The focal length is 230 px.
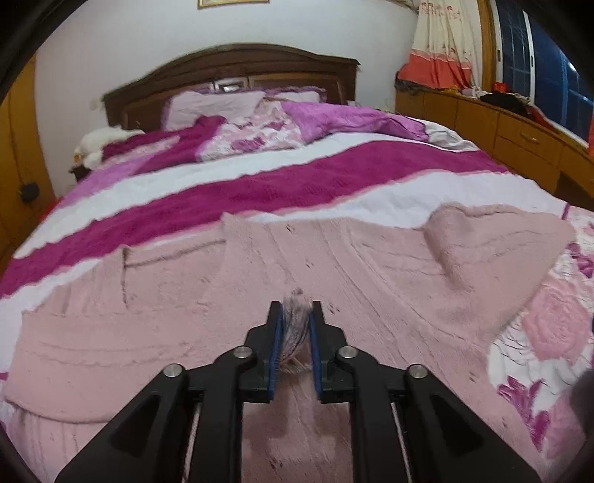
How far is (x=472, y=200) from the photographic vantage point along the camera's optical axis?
0.253 m

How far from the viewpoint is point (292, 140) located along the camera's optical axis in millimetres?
550

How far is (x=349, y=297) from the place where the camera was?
0.589 feet

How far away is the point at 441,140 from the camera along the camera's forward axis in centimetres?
53.2

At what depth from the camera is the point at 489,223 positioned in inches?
7.90

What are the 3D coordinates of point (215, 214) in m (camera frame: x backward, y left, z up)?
(-0.300, 0.113, 0.048)

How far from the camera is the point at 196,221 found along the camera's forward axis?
29.1 centimetres

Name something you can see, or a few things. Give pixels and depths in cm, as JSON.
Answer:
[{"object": "magenta-and-white striped blanket", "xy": [260, 190], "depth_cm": 33.8}, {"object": "pale pink knitted cardigan", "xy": [334, 267], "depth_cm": 20.6}]

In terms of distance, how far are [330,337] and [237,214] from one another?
0.237 metres

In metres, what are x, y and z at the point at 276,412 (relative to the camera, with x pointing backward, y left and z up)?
(-0.113, 0.013, -0.100)

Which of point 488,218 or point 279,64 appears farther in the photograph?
point 279,64

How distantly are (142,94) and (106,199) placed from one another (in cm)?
141.4

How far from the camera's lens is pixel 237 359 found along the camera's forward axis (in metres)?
0.075

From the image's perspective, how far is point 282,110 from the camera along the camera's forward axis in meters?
0.696

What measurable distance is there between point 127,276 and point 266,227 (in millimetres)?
176

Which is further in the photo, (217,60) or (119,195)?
(217,60)

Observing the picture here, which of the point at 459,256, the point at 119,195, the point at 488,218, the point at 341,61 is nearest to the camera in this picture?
the point at 459,256

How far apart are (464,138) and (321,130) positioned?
1439 millimetres
